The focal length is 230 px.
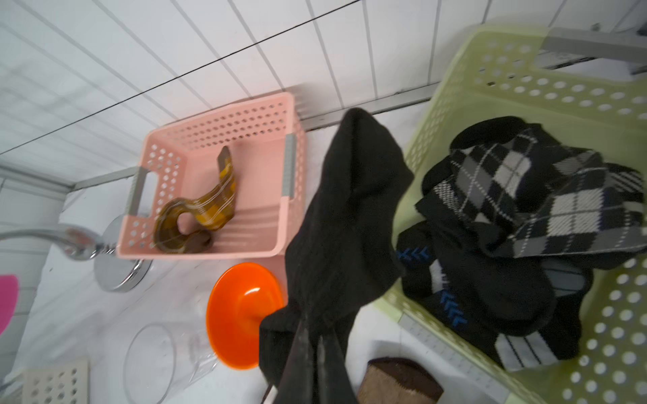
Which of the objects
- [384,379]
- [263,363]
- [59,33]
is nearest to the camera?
[263,363]

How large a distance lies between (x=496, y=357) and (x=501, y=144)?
19.7cm

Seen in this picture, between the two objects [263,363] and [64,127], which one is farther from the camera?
[64,127]

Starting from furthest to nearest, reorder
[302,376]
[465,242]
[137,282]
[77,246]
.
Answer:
1. [137,282]
2. [77,246]
3. [465,242]
4. [302,376]

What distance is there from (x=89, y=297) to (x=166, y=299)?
0.710 ft

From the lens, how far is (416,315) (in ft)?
0.673

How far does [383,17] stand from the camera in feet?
0.850

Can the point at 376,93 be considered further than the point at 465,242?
Yes

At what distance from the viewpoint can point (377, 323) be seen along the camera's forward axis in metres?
0.272

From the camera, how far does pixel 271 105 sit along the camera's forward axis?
1.113 feet

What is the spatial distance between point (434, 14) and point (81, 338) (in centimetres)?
76.0

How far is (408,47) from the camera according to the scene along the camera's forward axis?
0.289m

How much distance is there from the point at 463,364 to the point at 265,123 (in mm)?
363

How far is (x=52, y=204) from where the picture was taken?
24.27 inches

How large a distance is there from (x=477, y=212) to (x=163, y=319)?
1.583ft

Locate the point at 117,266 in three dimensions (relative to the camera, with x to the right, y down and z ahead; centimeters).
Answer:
(-37.5, 11.5, 43.0)

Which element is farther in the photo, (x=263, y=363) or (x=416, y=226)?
(x=416, y=226)

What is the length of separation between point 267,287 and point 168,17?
32.3 centimetres

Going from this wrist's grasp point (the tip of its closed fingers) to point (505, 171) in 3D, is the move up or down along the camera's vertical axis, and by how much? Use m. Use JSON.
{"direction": "up", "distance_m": 0.078}

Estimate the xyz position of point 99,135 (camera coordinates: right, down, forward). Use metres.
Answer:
(-0.435, -0.126, 0.456)

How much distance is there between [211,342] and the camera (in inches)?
10.96

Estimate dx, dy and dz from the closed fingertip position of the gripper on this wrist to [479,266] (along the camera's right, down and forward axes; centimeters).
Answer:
(15.2, 0.6, 11.4)

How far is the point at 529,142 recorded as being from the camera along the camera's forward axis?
216 mm

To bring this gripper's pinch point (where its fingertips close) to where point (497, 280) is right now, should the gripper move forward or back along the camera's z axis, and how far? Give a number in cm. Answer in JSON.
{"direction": "forward", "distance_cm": 10.6}

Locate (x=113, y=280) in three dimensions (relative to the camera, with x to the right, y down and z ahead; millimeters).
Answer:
(-376, 138, 422)

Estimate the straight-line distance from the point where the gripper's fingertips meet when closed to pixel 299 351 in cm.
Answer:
2.3

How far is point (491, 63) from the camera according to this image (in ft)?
0.843
